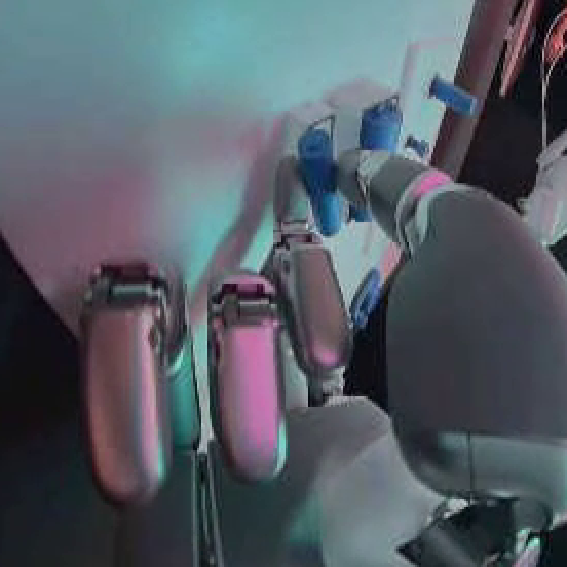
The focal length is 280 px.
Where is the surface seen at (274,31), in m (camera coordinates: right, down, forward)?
(-0.007, -0.077, 0.090)

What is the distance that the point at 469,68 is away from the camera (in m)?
0.278

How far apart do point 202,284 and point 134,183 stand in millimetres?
57

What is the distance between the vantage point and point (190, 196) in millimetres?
106

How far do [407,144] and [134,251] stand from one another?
221 millimetres

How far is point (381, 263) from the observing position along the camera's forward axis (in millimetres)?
374

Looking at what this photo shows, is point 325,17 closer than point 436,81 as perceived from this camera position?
Yes

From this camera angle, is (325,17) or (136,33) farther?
(325,17)

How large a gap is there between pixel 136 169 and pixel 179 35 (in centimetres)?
3.7

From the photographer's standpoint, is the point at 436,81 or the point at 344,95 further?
the point at 436,81

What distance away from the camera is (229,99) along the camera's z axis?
0.312 feet

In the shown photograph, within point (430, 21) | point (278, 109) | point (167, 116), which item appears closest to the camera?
point (167, 116)

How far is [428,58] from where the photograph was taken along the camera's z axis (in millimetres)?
173

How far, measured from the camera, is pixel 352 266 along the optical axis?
279 millimetres

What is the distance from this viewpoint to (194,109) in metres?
0.088

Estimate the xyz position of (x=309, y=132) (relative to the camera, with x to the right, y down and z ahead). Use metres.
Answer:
(0.010, -0.054, 0.116)

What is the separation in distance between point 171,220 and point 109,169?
0.031 metres

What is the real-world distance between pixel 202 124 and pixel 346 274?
211mm

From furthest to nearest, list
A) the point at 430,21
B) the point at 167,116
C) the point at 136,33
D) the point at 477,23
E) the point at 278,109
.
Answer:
the point at 477,23 → the point at 430,21 → the point at 278,109 → the point at 167,116 → the point at 136,33

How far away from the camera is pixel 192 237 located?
0.117 m

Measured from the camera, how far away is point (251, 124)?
0.109 meters

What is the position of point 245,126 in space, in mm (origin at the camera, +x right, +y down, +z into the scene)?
(-17, -51, 107)
